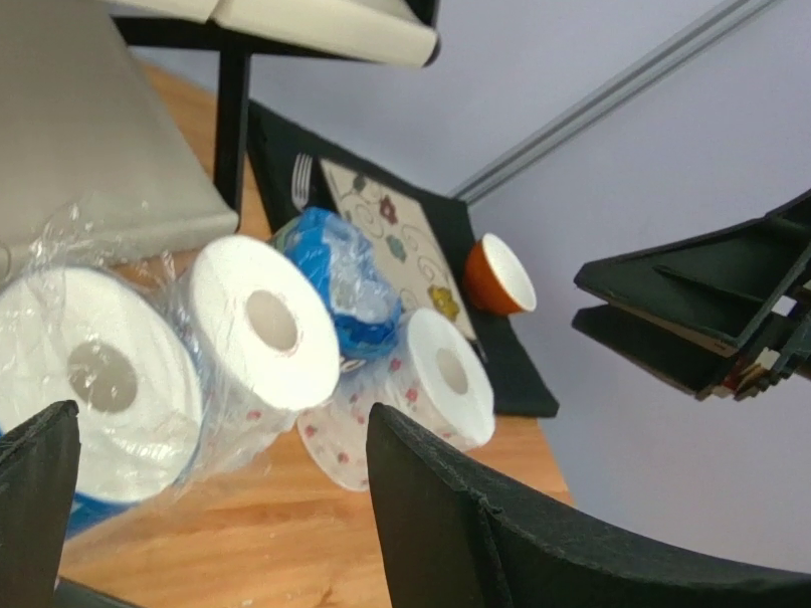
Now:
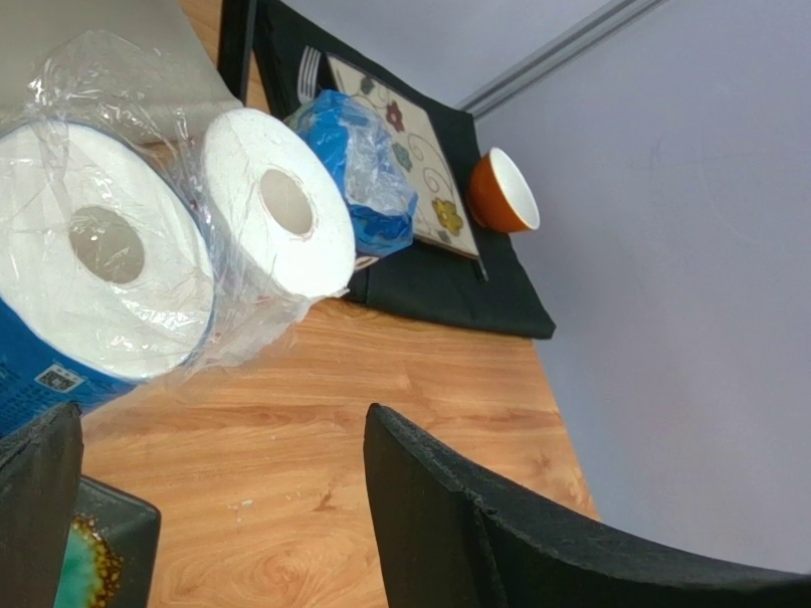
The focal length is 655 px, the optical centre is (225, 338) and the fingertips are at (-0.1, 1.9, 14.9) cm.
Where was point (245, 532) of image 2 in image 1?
out of view
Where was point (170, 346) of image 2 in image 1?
[160, 471]
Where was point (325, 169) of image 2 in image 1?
[309, 284]
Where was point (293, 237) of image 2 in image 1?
[279, 354]
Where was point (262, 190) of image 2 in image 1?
[248, 311]
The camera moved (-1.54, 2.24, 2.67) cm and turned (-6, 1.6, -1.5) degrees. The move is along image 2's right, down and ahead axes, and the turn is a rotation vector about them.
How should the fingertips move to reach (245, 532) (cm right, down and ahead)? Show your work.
Same point in image 1: out of view, so can't triangulate
Estimated depth ≈ 38.7 cm
Right of the camera = (x - centre x) · depth / focal length = (245 - 225) · 38.7 / 655 = 1.2 cm
Down from the camera = (y - centre y) · depth / focal length = (532 - 338) · 38.7 / 655 = 11.5 cm
Offset = (right, down, depth) - fingertips = (1.2, 11.5, 38.7) - (-0.1, 1.9, 14.9) = (1.3, 9.6, 23.8) cm
If I closed now, would that point be between the fingertips? no
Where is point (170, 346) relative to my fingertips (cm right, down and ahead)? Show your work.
Same point in image 1: (160, 471)
Lens distortion: small
Without the rotation = (160, 471) rotated by (6, -1.6, 1.5) degrees = (140, 399)
Disparity in y = 399 - 346 = 53 px
Pixels from centre = 399 - 338 = 61 px
Depth = (focal length · move down - pixels from centre · move ahead) / disparity = (655 · 2.24 - 61 · 2.67) / 53 = (1467.2 - 162.87) / 53 = 1304.33 / 53 = 24.6 cm
Right of the camera = (x - centre x) · depth / focal length = (170 - 225) · 24.6 / 655 = -2.1 cm
Down from the camera = (y - centre y) · depth / focal length = (346 - 338) · 24.6 / 655 = 0.3 cm
Offset = (right, down, depth) - fingertips = (-2.1, 0.3, 24.6) - (-0.1, 1.9, 14.9) = (-2.0, -1.6, 9.7) cm
If I closed now, would that point be between the fingertips? no
